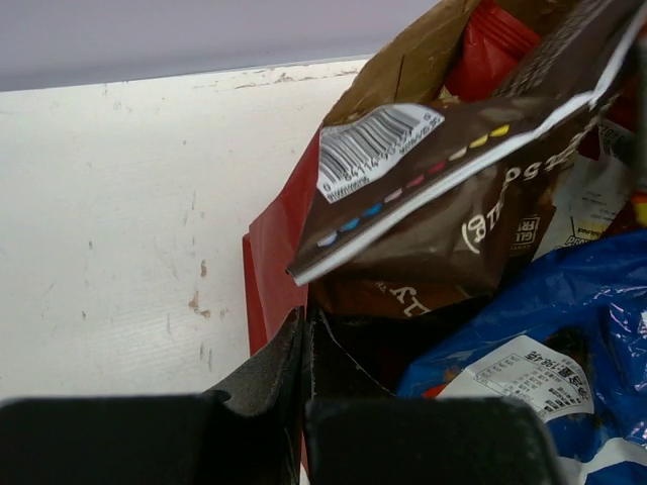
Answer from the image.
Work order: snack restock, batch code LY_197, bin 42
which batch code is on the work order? The batch code is LY_197.
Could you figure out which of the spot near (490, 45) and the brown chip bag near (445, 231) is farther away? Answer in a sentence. Given the spot near (490, 45) and the brown chip bag near (445, 231), the farther one from the lens is the spot near (490, 45).
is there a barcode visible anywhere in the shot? Yes, there's a barcode visible.
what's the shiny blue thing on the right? It's a blue plastic packet with a white printed label.
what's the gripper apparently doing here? It looks like it's picking up or placing a snack packet at a bag full of packets.
